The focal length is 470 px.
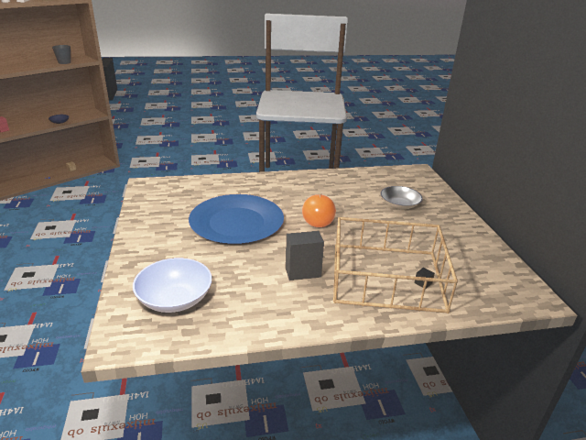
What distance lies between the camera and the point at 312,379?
1.508m

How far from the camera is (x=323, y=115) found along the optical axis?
2274 mm

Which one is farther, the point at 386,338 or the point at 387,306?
the point at 387,306

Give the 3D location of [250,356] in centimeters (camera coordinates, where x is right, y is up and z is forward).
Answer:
(-7.3, -23.4, 81.4)

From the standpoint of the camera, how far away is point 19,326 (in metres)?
1.657

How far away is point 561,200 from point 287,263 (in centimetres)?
58.0

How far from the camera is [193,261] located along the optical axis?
37.49 inches

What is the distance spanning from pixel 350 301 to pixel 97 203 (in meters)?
1.868

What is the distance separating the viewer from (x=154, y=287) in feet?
3.049

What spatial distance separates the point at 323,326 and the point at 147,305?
319 mm

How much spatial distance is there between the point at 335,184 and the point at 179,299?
0.614m

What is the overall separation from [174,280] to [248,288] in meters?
0.150

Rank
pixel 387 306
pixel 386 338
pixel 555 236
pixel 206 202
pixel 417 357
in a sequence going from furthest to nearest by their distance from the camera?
pixel 417 357
pixel 206 202
pixel 555 236
pixel 387 306
pixel 386 338

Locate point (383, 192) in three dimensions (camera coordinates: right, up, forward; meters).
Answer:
(0.243, 0.075, 1.276)

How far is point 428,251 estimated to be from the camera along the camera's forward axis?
1.071m

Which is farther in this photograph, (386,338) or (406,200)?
(406,200)

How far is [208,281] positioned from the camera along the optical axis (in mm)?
916

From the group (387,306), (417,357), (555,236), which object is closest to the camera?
(387,306)

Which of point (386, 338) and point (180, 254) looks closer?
point (386, 338)

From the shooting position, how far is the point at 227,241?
1.062 metres

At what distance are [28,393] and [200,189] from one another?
32.37 inches

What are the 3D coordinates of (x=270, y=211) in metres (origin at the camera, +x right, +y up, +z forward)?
(-0.056, 0.022, 1.191)

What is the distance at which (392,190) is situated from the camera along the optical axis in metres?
1.297
